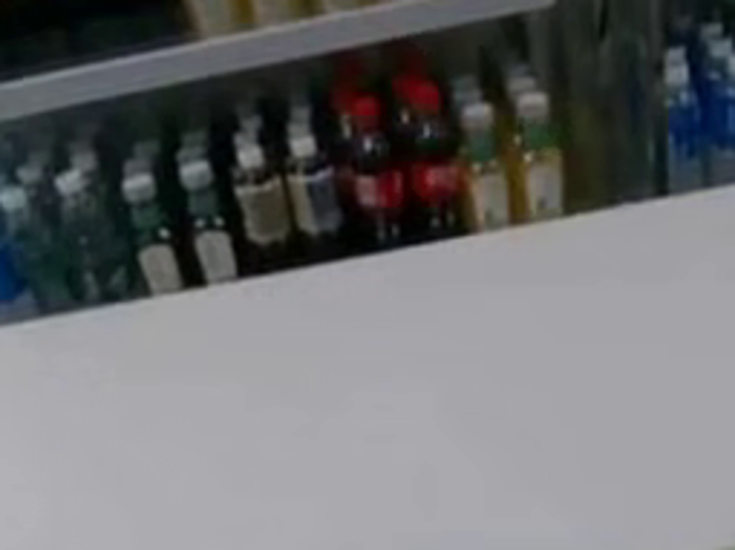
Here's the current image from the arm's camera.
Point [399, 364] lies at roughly 0.330 m from the camera.
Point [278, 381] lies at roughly 0.336 m from the camera.
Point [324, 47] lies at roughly 1.139 m from the camera.
